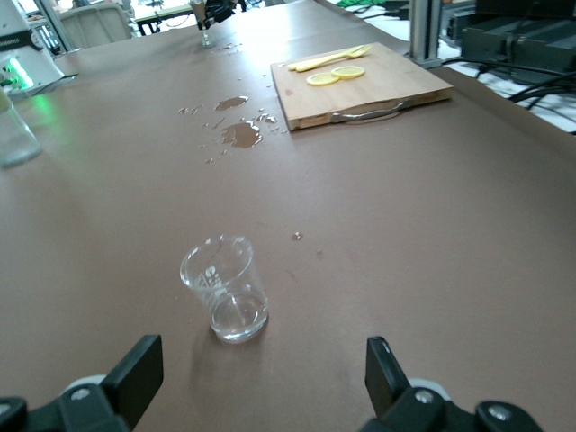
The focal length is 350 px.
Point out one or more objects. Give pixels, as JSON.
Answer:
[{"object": "glass cup", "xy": [226, 289]}]

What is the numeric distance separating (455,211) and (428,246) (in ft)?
0.177

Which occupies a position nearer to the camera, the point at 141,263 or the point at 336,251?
the point at 336,251

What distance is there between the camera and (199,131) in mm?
567

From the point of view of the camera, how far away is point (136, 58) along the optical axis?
1.193 m

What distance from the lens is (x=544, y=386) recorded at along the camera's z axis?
18.8cm

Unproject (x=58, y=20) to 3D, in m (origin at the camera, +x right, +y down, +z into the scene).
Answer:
(-1.065, -0.909, 1.590)

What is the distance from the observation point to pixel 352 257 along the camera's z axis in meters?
0.287

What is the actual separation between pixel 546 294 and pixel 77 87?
116.5 centimetres

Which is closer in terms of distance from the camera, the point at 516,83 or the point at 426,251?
the point at 426,251

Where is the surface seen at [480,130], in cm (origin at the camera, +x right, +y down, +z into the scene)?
(22.8, -10.4, 41.6)

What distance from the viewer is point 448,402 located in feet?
0.336

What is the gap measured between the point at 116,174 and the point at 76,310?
10.00 inches

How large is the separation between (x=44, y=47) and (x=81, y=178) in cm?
83.3

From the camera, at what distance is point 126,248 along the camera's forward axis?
1.145 feet

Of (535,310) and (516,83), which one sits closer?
(535,310)

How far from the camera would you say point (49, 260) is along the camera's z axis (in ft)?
1.168

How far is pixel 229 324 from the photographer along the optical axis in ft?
0.819
